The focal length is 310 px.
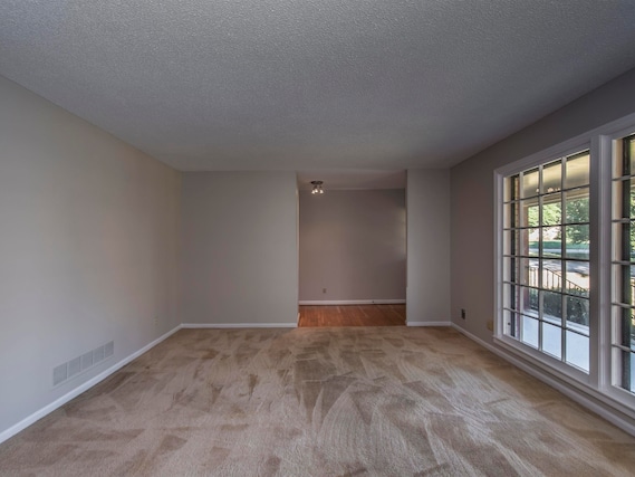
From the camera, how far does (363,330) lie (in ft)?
15.6

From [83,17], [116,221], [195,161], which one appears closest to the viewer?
[83,17]

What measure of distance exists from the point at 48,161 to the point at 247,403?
253 cm

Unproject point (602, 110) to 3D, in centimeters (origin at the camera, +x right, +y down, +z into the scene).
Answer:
(215, -97, 231)

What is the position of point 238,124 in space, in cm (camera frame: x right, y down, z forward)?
(-77, -111, 301)

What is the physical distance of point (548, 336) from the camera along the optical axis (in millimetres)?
2953

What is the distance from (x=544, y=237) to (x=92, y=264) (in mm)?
4377

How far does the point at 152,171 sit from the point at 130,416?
2.91 meters

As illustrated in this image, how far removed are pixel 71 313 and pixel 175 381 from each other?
1098 mm

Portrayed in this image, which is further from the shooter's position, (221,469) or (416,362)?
(416,362)

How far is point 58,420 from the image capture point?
2.35 meters

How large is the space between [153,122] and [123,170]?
86 cm

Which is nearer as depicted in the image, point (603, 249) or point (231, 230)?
point (603, 249)

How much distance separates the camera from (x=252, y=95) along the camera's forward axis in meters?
2.42

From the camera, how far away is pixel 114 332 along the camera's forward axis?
3.29 m

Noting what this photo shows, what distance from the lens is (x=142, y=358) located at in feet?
11.9

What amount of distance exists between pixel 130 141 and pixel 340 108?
8.00ft

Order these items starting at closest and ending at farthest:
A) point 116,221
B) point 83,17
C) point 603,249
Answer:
point 83,17
point 603,249
point 116,221

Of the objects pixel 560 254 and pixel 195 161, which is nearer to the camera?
pixel 560 254

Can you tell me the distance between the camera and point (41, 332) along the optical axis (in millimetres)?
2412

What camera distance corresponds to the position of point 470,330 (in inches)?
168

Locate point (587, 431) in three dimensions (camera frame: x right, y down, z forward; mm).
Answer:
(1890, 1349, 2146)

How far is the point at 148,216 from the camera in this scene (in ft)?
13.1
